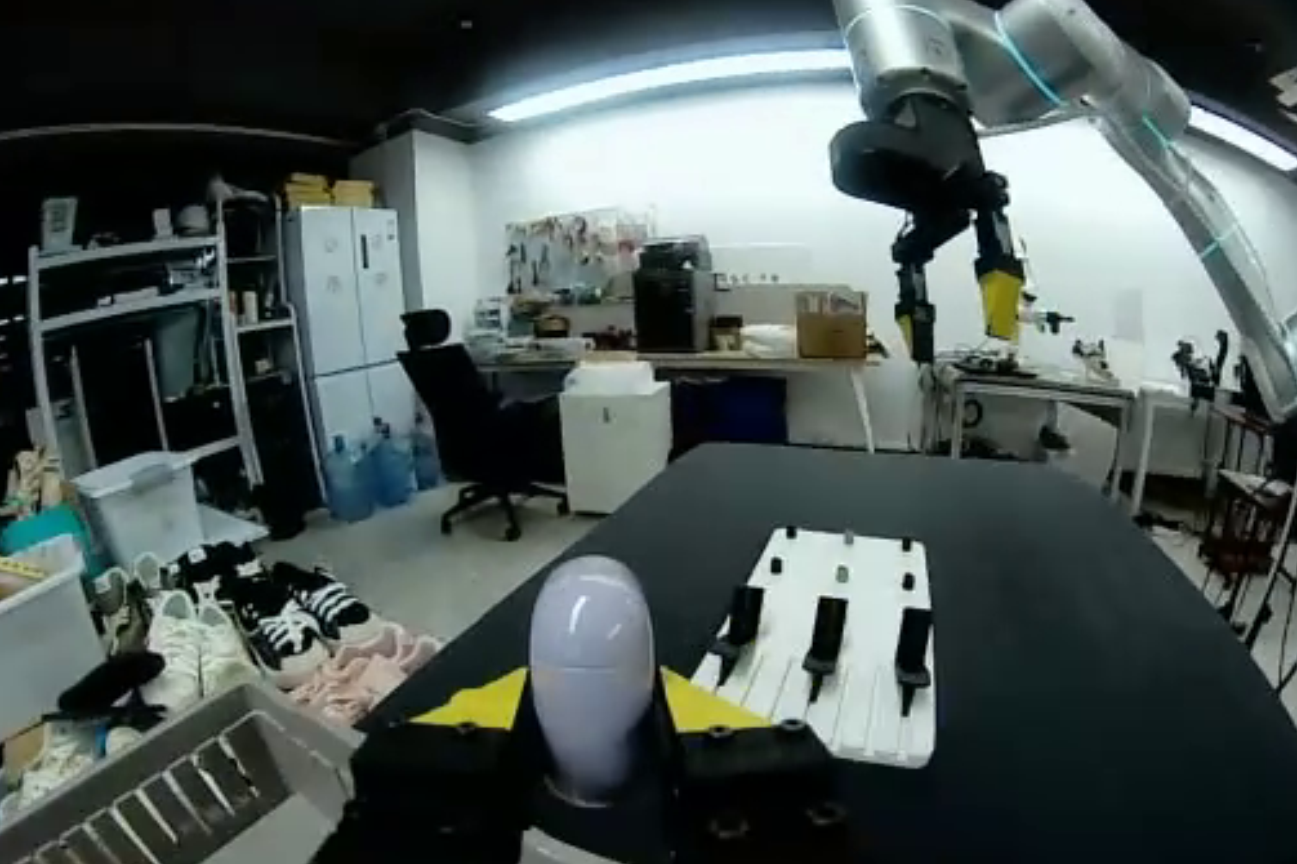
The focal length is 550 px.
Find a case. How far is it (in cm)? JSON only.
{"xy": [591, 658], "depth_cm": 9.0}
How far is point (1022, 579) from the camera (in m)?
0.396
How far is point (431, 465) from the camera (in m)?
3.353
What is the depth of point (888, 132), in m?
0.261
